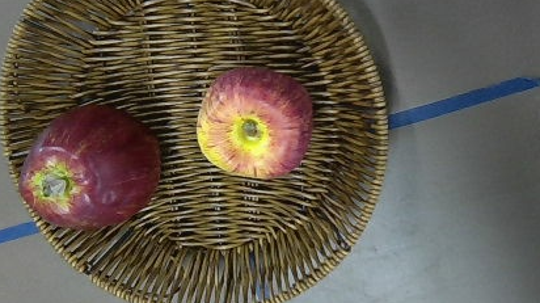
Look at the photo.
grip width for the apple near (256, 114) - 6.8 cm
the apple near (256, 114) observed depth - 36.4 cm
